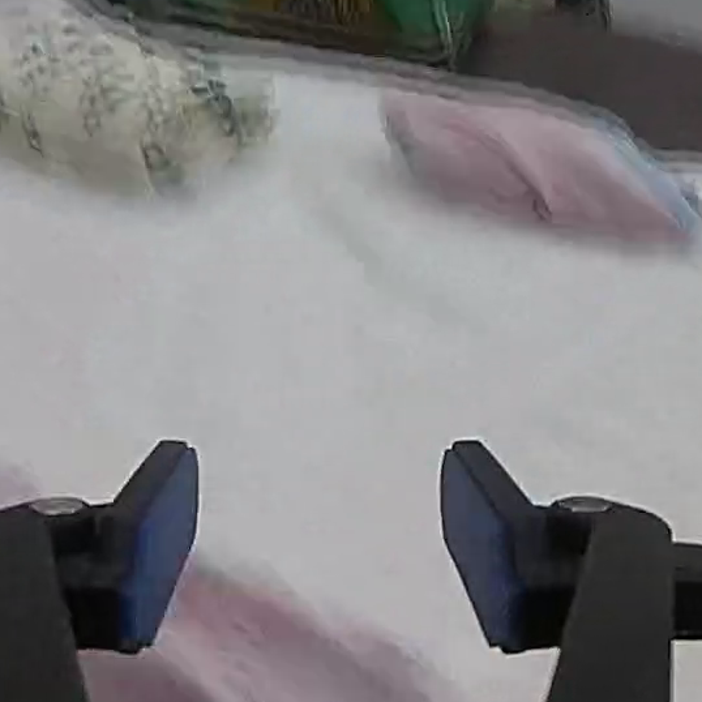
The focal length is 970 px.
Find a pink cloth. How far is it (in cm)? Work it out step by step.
Location: (506, 159)
Edge pixels: (386, 131), (697, 200)
Size in pixels = sqrt((697 - 386)**2 + (200 - 131)**2) = 319 px
True size ~ 18.4 cm
Distance from the camera = focal length * true size / size in pixels = 970 * 18.4 / 319 = 55.9 cm
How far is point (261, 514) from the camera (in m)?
0.309
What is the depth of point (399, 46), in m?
0.810
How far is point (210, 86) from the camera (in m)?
0.556
